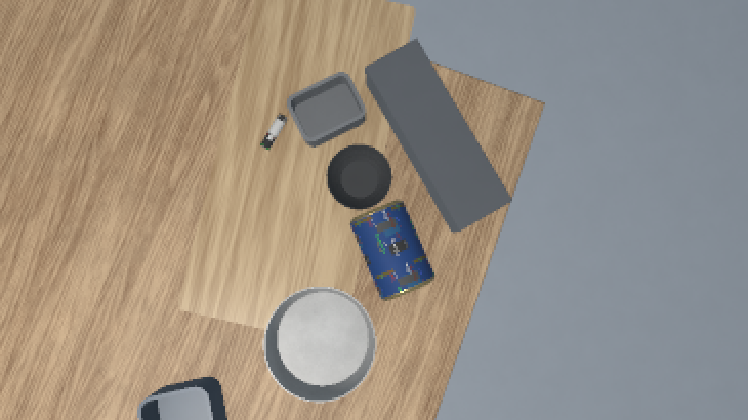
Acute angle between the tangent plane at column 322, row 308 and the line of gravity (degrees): 90°
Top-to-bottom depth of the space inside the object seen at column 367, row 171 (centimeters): 3.3 cm
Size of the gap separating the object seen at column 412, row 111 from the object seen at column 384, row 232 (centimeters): 3.8 cm
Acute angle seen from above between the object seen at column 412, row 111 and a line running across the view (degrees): 60°
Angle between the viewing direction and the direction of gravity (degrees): 3°
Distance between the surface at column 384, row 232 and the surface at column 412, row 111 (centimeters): 15.2 cm
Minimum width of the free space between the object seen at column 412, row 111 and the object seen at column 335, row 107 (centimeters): 1.8 cm
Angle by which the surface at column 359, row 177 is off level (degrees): 0°
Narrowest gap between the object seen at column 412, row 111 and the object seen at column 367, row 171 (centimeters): 2.9 cm
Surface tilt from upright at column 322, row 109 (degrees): 89°
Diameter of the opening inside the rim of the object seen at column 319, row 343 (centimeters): 13.4 cm
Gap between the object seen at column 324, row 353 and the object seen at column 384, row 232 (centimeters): 2.4 cm
